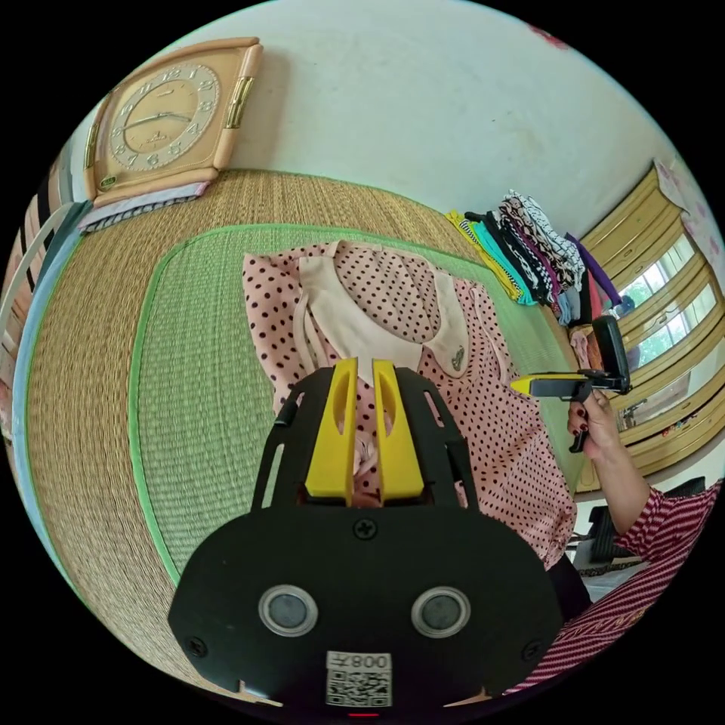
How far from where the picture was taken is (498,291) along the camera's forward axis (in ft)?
1.90

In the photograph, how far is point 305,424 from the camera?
0.08 meters

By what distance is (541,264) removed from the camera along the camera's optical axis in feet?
1.60

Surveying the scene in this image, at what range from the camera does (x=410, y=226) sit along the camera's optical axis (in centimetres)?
48.9

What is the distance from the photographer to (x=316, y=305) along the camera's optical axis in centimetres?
26.6

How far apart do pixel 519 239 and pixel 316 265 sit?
2.252ft

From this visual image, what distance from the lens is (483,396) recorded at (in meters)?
0.33

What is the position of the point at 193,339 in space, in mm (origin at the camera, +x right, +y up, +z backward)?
(-196, 33, -191)

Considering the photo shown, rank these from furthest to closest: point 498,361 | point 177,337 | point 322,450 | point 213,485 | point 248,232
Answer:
point 498,361 > point 248,232 > point 177,337 > point 213,485 > point 322,450

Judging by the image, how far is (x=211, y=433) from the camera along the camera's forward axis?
6.61 inches

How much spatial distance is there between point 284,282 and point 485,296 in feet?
1.39

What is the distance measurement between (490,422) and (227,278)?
1.492 ft

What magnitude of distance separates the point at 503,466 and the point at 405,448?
32.5 cm

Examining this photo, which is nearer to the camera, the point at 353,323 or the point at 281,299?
the point at 281,299

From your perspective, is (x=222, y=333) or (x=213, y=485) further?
(x=222, y=333)

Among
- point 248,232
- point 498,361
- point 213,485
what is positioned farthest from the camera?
point 498,361

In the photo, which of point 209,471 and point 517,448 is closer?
point 209,471

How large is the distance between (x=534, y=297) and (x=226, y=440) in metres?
0.86

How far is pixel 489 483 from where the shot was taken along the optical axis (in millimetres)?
255

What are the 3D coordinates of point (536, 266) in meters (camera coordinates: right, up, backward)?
(0.551, 0.329, -0.501)

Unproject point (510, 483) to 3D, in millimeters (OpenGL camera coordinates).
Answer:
(246, -196, -278)

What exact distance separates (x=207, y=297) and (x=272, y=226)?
0.18 metres

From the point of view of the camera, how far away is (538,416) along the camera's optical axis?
37.8 cm
